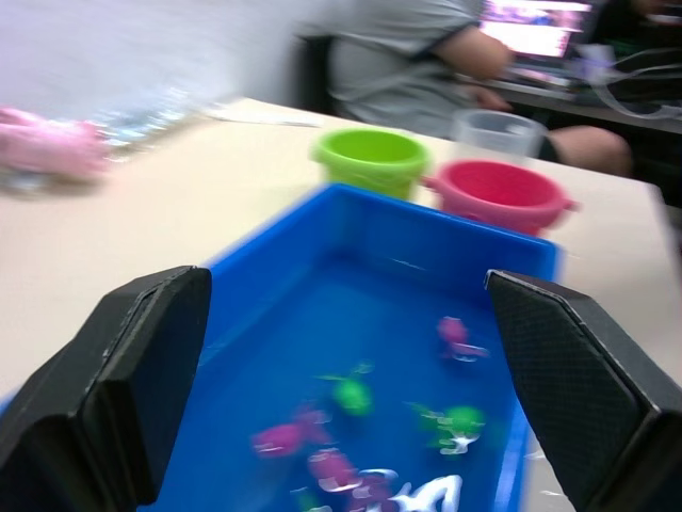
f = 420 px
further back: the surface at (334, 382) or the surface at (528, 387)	surface at (334, 382)
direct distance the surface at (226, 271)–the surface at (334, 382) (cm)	10.0
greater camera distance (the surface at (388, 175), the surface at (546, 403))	surface at (388, 175)
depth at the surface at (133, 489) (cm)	6.3
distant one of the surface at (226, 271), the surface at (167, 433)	surface at (226, 271)
